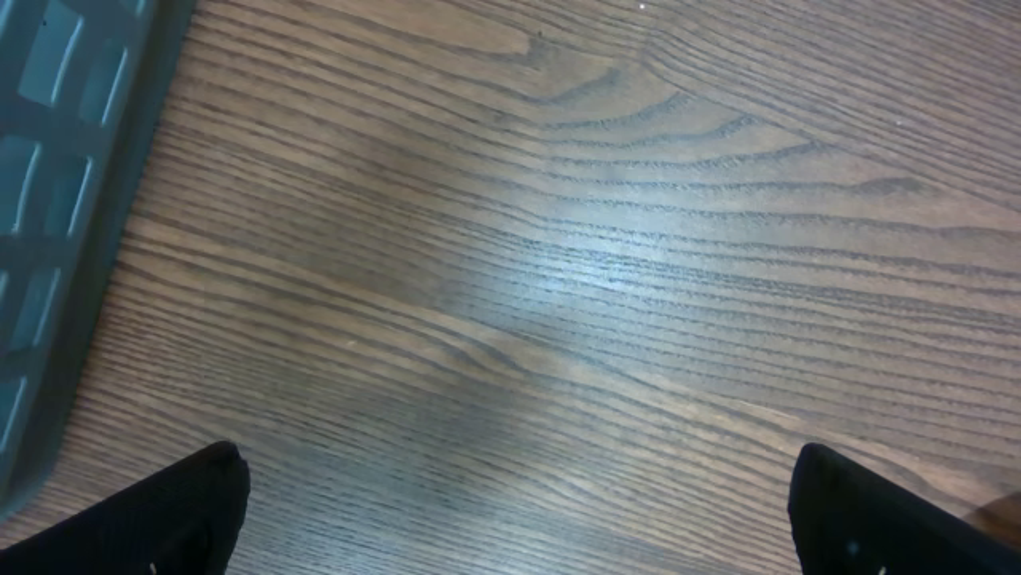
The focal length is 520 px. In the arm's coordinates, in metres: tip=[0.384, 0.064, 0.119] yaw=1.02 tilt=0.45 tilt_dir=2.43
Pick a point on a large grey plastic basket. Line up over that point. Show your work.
Large grey plastic basket: pixel (86, 48)
Going straight down, the gripper lands at: (486, 363)
Offset right in the picture ~ -0.116 m
Offset up in the picture ~ 0.100 m
Picture right, in the arm's axes = (cos(yaw), sin(yaw)) = (cos(1.02), sin(1.02)) = (0.523, 0.852)
Picture up, in the arm's axes = (-sin(yaw), cos(yaw)) = (-0.852, 0.523)
Move = offset right * picture right + offset up * picture up = -0.116 * (0.523, 0.852) + 0.100 * (-0.852, 0.523) = (-0.146, -0.047) m
Target = tip + move = (0.384, 0.064) + (-0.146, -0.047) = (0.238, 0.017) m
Length of the move = sqrt((-0.146)**2 + (-0.047)**2) = 0.153 m
Lined up before the move (within 0.02 m)? 0.153 >= 0.02, so no
